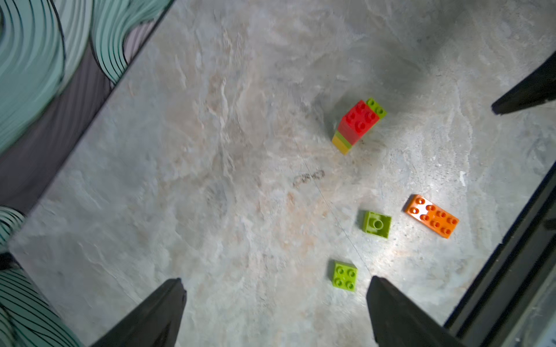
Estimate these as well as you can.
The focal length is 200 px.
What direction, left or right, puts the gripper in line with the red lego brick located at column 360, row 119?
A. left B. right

B.

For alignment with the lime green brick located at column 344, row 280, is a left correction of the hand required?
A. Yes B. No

B.

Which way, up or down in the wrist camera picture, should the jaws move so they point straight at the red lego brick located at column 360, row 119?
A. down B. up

B.

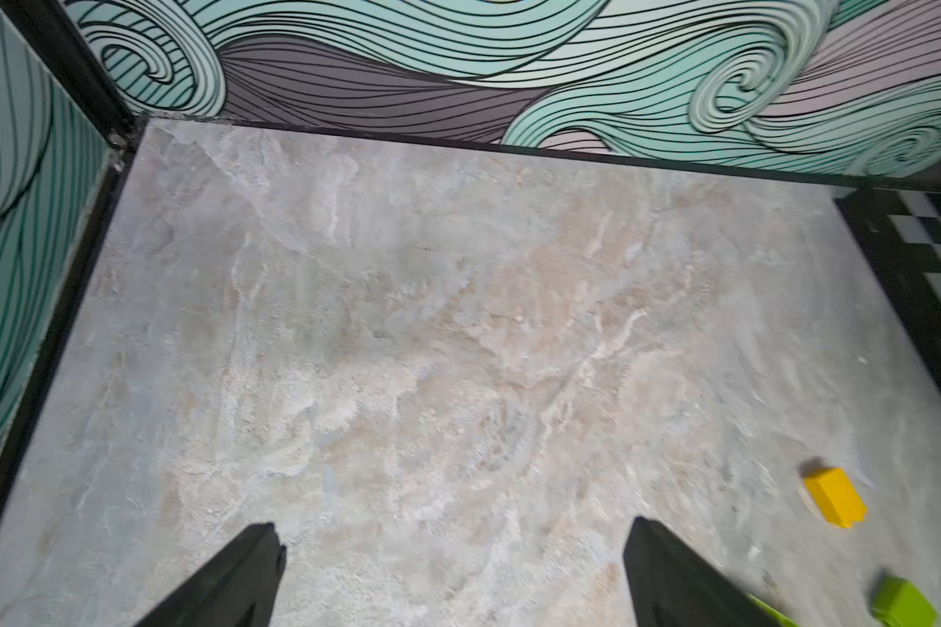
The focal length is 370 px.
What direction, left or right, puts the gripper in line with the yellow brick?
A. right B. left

A.

